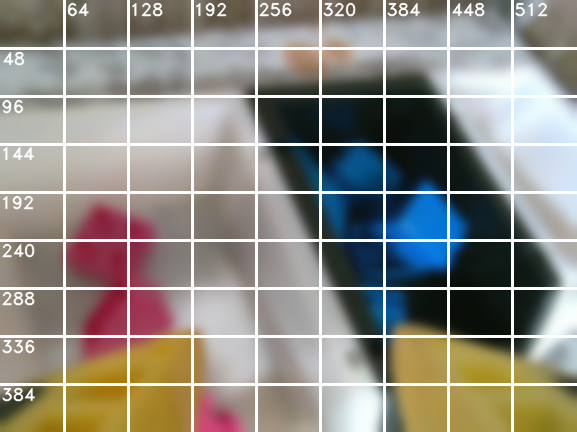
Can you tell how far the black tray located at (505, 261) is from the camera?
The camera's distance to the black tray located at (505, 261) comes out to 18.8 centimetres.

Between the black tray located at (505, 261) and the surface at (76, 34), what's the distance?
Taking depth into account, the black tray located at (505, 261) and the surface at (76, 34) are 31.3 centimetres apart.

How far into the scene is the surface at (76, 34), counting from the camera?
The camera depth at the surface at (76, 34) is 24.5 centimetres.

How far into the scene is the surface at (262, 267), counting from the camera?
Seen from the camera, the surface at (262, 267) lies at a depth of 16.6 centimetres.

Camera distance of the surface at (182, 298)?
Looking through the camera, the surface at (182, 298) is about 18.8 centimetres away.

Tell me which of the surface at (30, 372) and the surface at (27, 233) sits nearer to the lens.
For the surface at (30, 372) versus the surface at (27, 233), closer to the camera is the surface at (30, 372).

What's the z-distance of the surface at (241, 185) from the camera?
Along the camera's viewing axis, the surface at (241, 185) is 16.2 centimetres out.

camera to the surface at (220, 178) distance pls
The surface at (220, 178) is at a depth of 18.4 centimetres.

